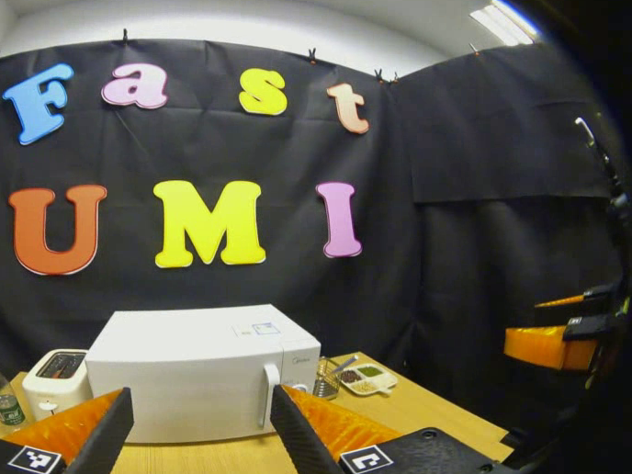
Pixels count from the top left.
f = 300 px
How far from the camera would you say the spot at column 399, row 209 is? Tell me briefly. Answer: Roughly 116.8 cm from the viewpoint.
Tell me by how much the spot at column 268, row 223 is farther from the camera than the white microwave oven at pixel column 197, row 373. Answer in a sentence. Answer: Depth difference is 56.3 cm.
Please tell me the depth of the spot at column 103, row 351 as seen from the camera. Tell me briefly. Answer: 32.0 cm or so.
please estimate depth for the white toaster at pixel column 55, row 379
Tell me briefly. Answer: 29.5 cm or so.
What's the 3D distance the white toaster at pixel column 55, row 379 to the white microwave oven at pixel column 197, row 373? Tell me briefly. Answer: 27.3 cm or so.
the depth at the spot at column 238, row 228? Tell me briefly. Answer: Roughly 88.1 cm.
